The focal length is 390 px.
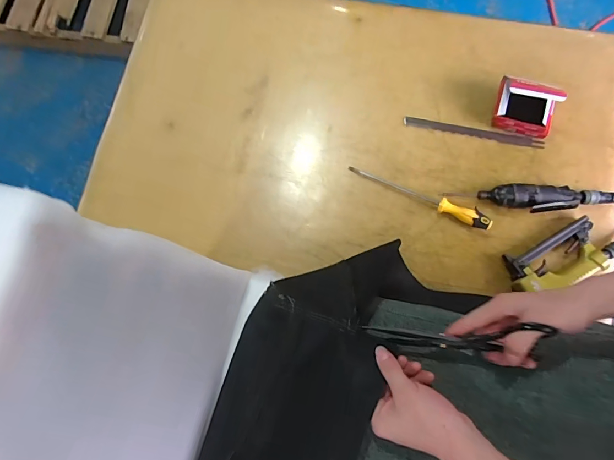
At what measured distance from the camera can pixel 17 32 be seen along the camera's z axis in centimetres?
151.4

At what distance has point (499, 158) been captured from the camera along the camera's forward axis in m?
0.782

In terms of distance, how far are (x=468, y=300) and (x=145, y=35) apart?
0.899 m

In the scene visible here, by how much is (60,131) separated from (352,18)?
118.2 cm

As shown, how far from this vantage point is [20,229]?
0.278 meters

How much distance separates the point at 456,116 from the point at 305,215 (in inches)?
15.28

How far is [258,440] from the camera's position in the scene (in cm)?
47.8

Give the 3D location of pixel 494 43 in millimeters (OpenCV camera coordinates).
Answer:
(420, -417, 848)

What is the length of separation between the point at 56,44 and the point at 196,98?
103.4cm

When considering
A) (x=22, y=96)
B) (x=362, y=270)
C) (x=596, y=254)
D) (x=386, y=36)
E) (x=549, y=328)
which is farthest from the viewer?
(x=22, y=96)

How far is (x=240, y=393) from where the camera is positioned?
0.506 metres

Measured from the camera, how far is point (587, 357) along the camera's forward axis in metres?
0.480

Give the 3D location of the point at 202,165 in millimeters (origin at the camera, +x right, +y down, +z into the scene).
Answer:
(-230, -144, 871)

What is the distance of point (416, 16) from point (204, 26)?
48.3cm

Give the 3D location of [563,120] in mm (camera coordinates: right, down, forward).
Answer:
(538, -229, 790)

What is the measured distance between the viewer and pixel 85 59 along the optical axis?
1.559 m

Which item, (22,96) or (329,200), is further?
(22,96)

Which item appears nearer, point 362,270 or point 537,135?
point 362,270

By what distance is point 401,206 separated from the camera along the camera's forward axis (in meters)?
0.771

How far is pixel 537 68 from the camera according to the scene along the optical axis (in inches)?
32.68

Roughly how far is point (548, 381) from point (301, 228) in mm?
475

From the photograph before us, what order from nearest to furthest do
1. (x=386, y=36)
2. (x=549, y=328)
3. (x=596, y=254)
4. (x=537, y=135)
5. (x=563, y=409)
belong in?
(x=549, y=328) → (x=563, y=409) → (x=596, y=254) → (x=537, y=135) → (x=386, y=36)

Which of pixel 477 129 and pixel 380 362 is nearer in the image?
pixel 380 362
